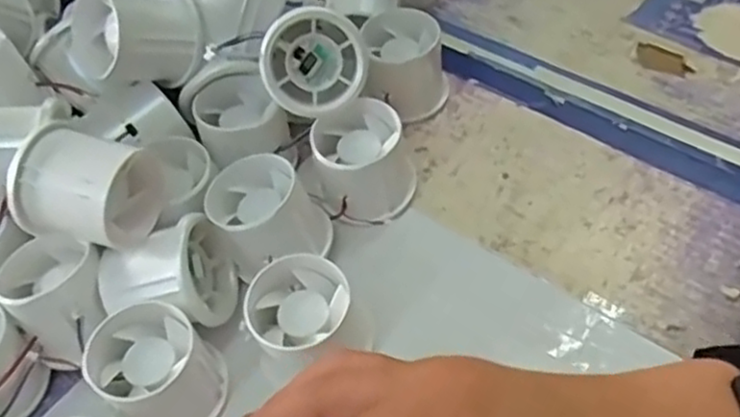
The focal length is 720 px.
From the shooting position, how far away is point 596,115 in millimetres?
450

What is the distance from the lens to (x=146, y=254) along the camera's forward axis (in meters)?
0.35

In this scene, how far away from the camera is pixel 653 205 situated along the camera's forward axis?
1.335 feet

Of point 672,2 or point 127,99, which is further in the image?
point 672,2

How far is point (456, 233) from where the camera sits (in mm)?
406

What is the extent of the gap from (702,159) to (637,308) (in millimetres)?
112

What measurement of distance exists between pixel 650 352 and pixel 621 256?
0.06m

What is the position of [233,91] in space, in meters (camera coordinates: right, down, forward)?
(-0.082, -0.070, 0.430)

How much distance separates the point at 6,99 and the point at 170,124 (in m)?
0.09

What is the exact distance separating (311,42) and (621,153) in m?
0.20

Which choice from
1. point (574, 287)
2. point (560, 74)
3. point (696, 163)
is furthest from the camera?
point (560, 74)

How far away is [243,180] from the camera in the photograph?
0.39 metres

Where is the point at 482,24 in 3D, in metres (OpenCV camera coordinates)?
(0.081, -0.132, 0.516)

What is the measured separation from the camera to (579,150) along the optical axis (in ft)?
1.43

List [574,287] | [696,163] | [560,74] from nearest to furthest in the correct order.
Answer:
1. [574,287]
2. [696,163]
3. [560,74]

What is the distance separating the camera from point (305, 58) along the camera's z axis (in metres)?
0.39

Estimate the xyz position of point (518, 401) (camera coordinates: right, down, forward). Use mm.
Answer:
(50, 65, 244)

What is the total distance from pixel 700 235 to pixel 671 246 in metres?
0.02

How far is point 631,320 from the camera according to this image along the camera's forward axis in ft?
1.19

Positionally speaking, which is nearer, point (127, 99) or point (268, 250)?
point (268, 250)

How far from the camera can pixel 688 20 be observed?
50.1 centimetres

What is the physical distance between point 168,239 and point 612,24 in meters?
0.34

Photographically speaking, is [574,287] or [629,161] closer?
[574,287]
